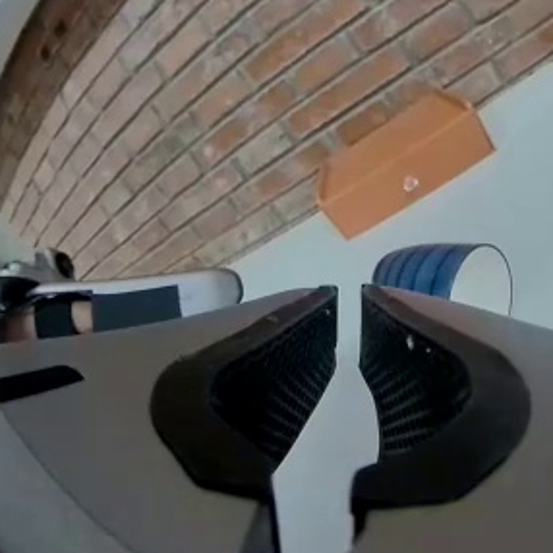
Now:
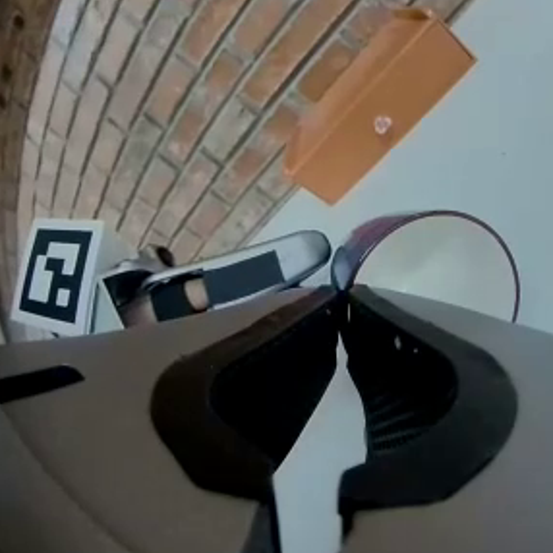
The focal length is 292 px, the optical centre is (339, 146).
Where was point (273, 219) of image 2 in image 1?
[276, 239]
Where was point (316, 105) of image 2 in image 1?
[349, 149]
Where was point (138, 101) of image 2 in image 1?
[187, 100]
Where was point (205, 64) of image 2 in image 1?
[262, 87]
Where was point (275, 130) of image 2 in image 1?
[305, 160]
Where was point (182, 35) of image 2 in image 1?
[249, 56]
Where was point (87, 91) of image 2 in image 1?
[140, 76]
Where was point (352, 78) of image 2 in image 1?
[388, 136]
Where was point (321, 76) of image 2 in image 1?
[359, 126]
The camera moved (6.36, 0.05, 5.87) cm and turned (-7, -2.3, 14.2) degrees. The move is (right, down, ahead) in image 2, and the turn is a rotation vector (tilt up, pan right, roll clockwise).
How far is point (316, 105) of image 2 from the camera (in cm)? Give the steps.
Match in image 1: (349, 149)
Lens distortion: small
Corrected for the turn = (349, 149) rotated by (7, 2.3, -14.2) degrees = (357, 109)
Disparity in x = 357 - 316 = 41 px
Pixels from centre = 357 - 339 = 18 px
Depth = (focal length × move right - pixels from centre × move ahead) / disparity = (292 × 6.36 - 18 × 5.87) / 41 = (1857.12 - 105.66) / 41 = 1751.46 / 41 = 42.7 cm
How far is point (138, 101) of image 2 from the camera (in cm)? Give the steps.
Match in image 1: (187, 100)
Lens distortion: too large to triangulate
Depth by eye ≈ 43.0 cm
